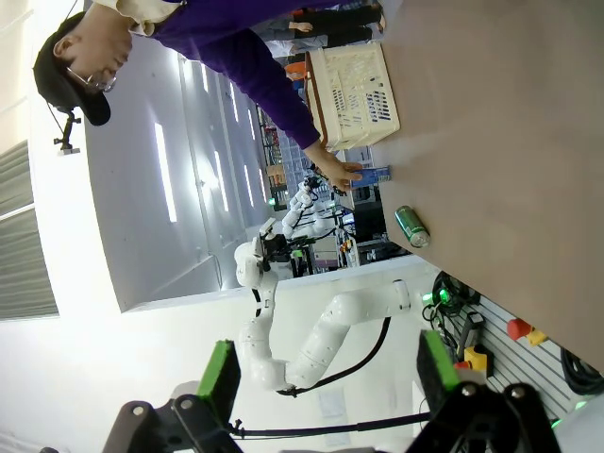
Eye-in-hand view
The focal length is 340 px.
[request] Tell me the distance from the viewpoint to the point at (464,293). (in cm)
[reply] Approximately 82.3 cm
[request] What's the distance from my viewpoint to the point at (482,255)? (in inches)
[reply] Approximately 19.9 in
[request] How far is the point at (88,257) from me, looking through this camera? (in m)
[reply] Approximately 1.901 m
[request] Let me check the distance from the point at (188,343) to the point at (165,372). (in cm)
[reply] Approximately 31.0 cm
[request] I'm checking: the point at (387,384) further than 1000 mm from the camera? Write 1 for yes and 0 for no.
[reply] 1
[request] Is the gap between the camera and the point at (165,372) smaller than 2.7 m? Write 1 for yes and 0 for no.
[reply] 1
